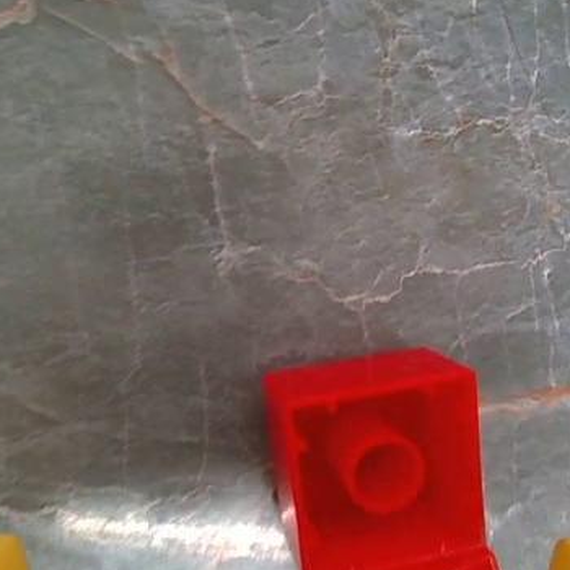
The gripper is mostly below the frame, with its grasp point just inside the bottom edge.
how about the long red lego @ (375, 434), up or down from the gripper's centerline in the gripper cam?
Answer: Up.
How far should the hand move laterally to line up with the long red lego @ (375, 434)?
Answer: Right by 1.4 cm.
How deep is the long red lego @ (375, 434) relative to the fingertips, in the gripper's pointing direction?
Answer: 1.6 cm.
